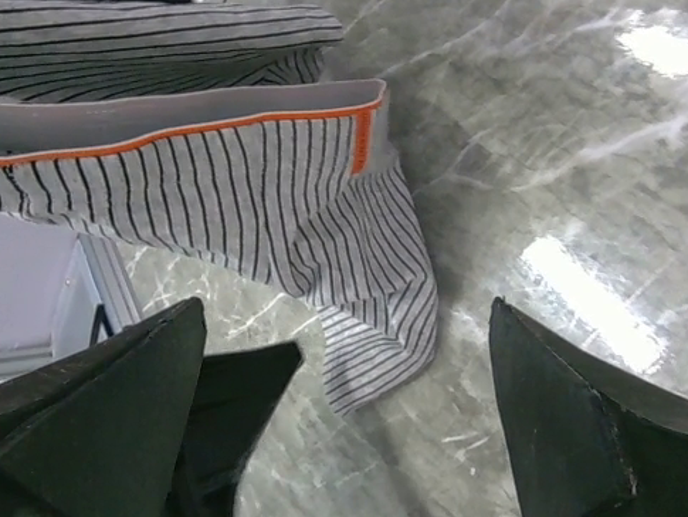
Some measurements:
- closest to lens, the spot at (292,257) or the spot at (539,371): the spot at (539,371)
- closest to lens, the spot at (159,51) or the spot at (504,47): the spot at (159,51)
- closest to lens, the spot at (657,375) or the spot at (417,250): the spot at (657,375)
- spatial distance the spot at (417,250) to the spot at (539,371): 19.4 centimeters
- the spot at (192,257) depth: 51.7 centimeters
